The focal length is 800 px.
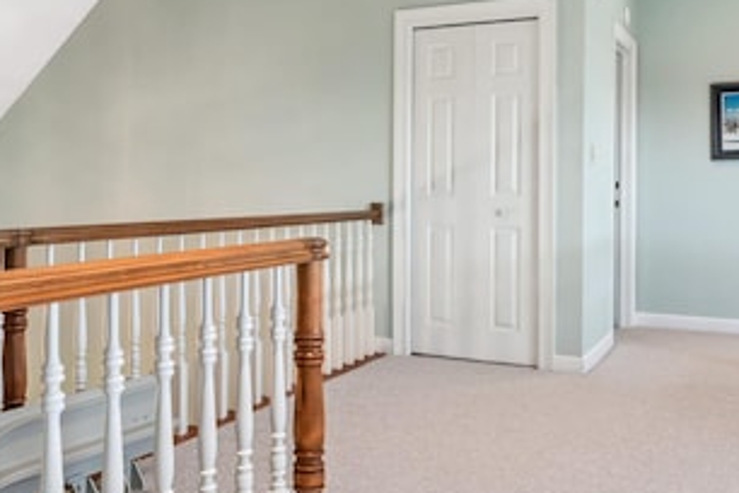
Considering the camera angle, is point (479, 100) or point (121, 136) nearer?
point (479, 100)

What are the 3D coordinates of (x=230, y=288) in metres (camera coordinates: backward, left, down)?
(-4.46, 0.77, 0.23)

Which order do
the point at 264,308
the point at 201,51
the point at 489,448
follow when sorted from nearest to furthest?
1. the point at 489,448
2. the point at 264,308
3. the point at 201,51

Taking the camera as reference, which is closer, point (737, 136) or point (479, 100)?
point (479, 100)

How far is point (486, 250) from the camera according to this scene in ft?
14.6

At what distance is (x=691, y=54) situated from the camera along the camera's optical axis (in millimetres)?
5382

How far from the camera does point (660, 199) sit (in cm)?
558

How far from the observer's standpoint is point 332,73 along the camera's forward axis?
479cm

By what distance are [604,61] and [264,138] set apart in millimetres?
2108

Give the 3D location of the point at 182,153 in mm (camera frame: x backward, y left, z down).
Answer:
(-5311, 1253, -629)

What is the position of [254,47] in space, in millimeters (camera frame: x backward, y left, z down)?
(-5008, 729, -1272)

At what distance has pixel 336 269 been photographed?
4316 millimetres

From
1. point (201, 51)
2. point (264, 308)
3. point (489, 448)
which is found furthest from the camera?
point (201, 51)

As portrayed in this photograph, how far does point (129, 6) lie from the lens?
542 cm

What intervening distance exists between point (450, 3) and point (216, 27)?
63.8 inches

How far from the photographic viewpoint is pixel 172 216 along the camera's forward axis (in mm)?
5412

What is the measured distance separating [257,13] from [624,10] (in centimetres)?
237

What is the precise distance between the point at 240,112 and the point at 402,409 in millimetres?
2389

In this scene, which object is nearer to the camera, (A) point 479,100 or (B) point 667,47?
(A) point 479,100

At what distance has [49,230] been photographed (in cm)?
295

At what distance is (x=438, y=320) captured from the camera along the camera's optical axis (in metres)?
4.61

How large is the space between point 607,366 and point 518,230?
0.88m

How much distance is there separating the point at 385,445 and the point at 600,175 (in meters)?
2.21
